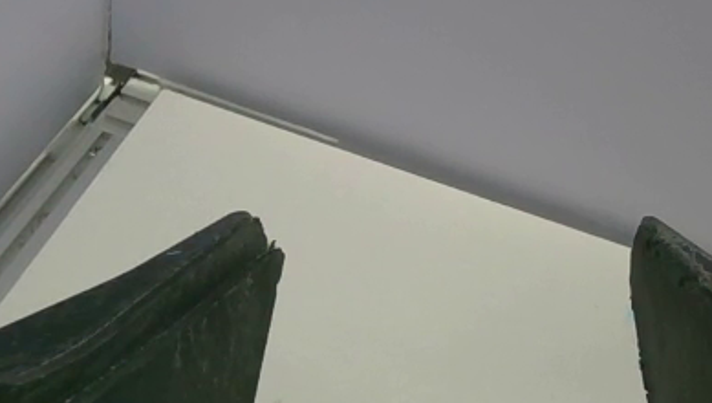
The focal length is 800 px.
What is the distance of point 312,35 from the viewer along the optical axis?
2.179ft

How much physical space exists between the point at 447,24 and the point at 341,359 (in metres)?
0.265

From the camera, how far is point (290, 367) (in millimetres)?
572

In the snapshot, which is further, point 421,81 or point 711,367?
point 421,81

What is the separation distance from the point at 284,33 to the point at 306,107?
0.077 m

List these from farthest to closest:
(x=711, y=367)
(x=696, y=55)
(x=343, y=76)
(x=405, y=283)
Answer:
(x=343, y=76), (x=405, y=283), (x=696, y=55), (x=711, y=367)

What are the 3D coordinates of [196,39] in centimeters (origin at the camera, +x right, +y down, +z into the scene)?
(-13.5, -14.1, 70.5)

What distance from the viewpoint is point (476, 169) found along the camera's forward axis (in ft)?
2.337

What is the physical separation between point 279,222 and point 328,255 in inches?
1.93

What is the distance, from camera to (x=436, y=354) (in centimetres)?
59.5

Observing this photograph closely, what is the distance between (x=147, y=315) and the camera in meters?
0.102

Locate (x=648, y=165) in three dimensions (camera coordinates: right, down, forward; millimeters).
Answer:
(250, -30, 652)

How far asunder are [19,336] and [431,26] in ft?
1.822

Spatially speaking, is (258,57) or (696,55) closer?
(696,55)

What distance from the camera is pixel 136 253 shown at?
0.615m

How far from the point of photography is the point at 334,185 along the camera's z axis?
689mm

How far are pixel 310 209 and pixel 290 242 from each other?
39 millimetres

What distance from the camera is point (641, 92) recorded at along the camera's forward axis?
1.977 feet

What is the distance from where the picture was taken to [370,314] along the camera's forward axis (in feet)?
2.002

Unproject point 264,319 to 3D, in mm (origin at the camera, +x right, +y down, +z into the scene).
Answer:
(-16, 21, 151)

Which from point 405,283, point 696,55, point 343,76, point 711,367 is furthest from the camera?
point 343,76

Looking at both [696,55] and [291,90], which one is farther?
[291,90]

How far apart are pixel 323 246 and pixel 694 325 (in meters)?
0.551
